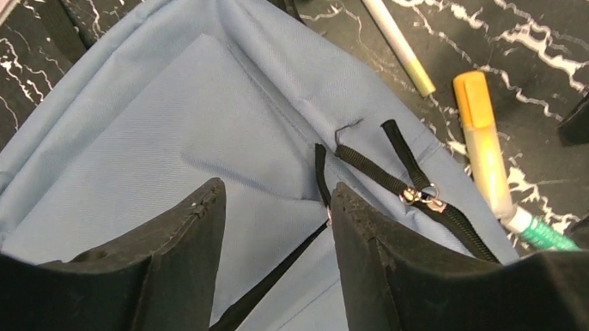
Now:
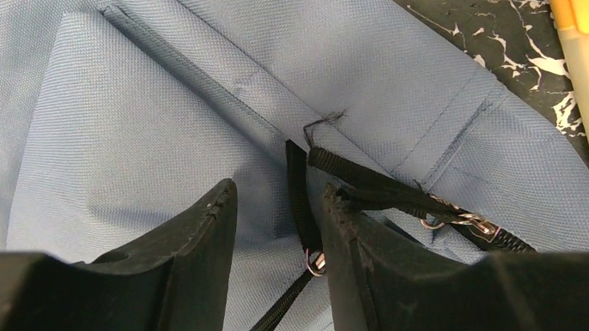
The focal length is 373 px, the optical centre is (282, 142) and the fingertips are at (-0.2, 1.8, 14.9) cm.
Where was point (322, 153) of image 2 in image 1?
[345, 148]
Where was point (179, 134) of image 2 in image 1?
[253, 121]
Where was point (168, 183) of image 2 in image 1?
[237, 151]
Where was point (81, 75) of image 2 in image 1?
[200, 71]
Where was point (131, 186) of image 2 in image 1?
[212, 147]
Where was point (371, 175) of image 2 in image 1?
[374, 164]
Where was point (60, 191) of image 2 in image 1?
[151, 142]
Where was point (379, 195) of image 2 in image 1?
[379, 175]
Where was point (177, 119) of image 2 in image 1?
[254, 112]
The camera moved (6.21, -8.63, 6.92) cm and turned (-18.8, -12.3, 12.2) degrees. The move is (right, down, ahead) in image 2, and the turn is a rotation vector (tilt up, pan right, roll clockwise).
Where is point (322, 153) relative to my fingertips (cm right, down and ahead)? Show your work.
Match in image 1: (345, 148)
Lens distortion: small
Without the rotation = (345, 148) rotated by (18.8, 12.3, -12.2) degrees = (424, -7)
Disparity in y = -7 - 153 = -160 px
Pixels from centre = -7 - 142 = -149 px
Depth = (focal length · move down - pixels from centre · move ahead) / disparity = (373 · (-8.63) - (-149) · 6.92) / (-160) = (-3218.99 - (-1031.08)) / (-160) = -2187.91 / (-160) = 13.7 cm
Right of the camera = (x - centre x) · depth / focal length = (322 - 282) · 13.7 / 373 = 1.5 cm
Down from the camera = (y - centre y) · depth / focal length = (153 - 142) · 13.7 / 373 = 0.4 cm
From the fingertips = (right, down, depth) - fingertips = (1.5, 0.4, 13.7) - (-0.2, 1.8, 14.9) = (1.7, -1.4, -1.2) cm
Is that point where the fingertips would close? no
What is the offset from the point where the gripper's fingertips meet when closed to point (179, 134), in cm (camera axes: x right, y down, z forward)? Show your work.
Match in image 1: (253, 121)
Lens distortion: small
Without the rotation = (253, 121) rotated by (18.8, 12.3, -12.2) degrees = (316, -10)
Disparity in y = -10 - 134 = -144 px
Pixels from centre = -10 - 142 = -152 px
Depth = (focal length · move down - pixels from centre · move ahead) / disparity = (373 · (-8.63) - (-152) · 6.92) / (-144) = (-3218.99 - (-1051.84)) / (-144) = -2167.15 / (-144) = 15.0 cm
Right of the camera = (x - centre x) · depth / focal length = (179 - 282) · 15.0 / 373 = -4.1 cm
Down from the camera = (y - centre y) · depth / focal length = (134 - 142) · 15.0 / 373 = -0.3 cm
From the fingertips = (right, down, depth) - fingertips = (-4.1, -0.3, 15.0) - (-0.2, 1.8, 14.9) = (-3.9, -2.1, 0.1) cm
Is that point where the fingertips would close? no
